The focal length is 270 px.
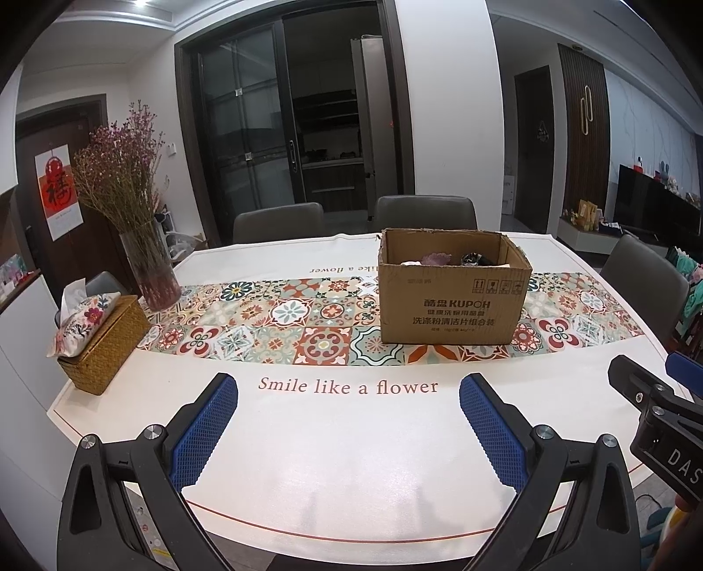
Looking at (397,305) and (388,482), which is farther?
(397,305)

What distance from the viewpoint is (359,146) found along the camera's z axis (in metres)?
3.325

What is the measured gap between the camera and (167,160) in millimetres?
1541

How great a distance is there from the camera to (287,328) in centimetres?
52.4

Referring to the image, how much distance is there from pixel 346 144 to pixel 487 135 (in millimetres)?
2550

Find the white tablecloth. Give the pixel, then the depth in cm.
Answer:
(352,461), 28.6 cm

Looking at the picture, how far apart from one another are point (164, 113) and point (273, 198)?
1.196m

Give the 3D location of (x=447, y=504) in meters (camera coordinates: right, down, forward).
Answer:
(0.110, 0.228, 0.220)

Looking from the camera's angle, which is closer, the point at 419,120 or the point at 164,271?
the point at 164,271

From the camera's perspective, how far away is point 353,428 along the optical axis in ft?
1.074

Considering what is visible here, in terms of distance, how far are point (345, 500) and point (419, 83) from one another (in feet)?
5.846

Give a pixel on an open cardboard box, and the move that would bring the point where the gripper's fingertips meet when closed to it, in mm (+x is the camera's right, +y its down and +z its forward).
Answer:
(453, 303), offset (156, -28, 250)

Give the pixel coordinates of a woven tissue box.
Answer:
[103,342]

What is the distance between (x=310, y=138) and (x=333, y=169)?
2.239ft

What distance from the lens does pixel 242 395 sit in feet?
1.266

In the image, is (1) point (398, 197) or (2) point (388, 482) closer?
(2) point (388, 482)

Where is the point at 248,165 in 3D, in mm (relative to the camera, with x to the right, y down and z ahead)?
(-709, -951, 1670)

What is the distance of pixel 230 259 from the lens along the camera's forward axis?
86.8 centimetres

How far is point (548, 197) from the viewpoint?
230.8 centimetres

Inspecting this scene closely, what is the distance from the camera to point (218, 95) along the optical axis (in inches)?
53.42
